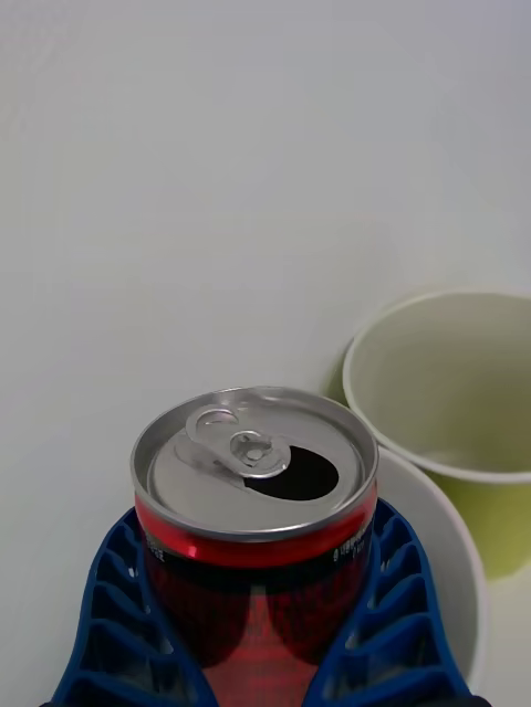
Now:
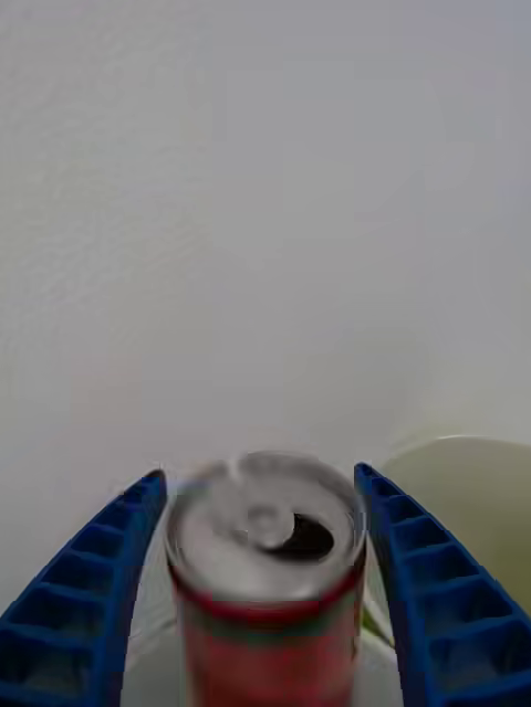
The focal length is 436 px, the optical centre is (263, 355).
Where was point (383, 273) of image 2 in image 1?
[342, 159]
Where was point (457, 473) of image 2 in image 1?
[437, 330]
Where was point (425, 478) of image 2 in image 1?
[410, 339]
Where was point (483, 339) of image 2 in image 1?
[448, 208]
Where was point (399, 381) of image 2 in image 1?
[374, 256]
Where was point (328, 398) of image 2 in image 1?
[311, 277]
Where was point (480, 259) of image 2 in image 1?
[434, 132]
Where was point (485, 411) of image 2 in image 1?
[458, 274]
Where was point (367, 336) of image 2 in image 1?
[337, 218]
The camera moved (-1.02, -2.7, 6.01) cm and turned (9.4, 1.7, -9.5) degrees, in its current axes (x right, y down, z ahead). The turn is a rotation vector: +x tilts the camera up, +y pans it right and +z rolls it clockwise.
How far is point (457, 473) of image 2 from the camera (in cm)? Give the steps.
In image 1: (437, 330)
Lens distortion: small
With the camera's turn undone = (437, 330) rotated by (-9.4, -1.7, 9.5) degrees = (420, 429)
Shift in y = 429 - 473 = -44 px
Pixels from centre = 429 - 355 = 74 px
Depth = (focal length · move down - pixels from centre · move ahead) / shift = (436 · (-2.7) - 74 · 6.01) / (-44) = (-1177.2 - 444.74) / (-44) = -1621.94 / (-44) = 36.9 cm
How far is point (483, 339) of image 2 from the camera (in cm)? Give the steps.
In image 1: (448, 208)
Lens distortion: small
With the camera's turn undone = (448, 208) rotated by (-9.4, -1.7, 9.5) degrees = (442, 315)
Shift in x = 442 - 483 = -41 px
Pixels from centre = 442 - 263 = 179 px
Depth = (focal length · move right - pixels from centre · move ahead) / shift = (436 · (-1.02) - 179 · 6.01) / (-41) = (-444.72 - 1075.79) / (-41) = -1520.51 / (-41) = 37.1 cm
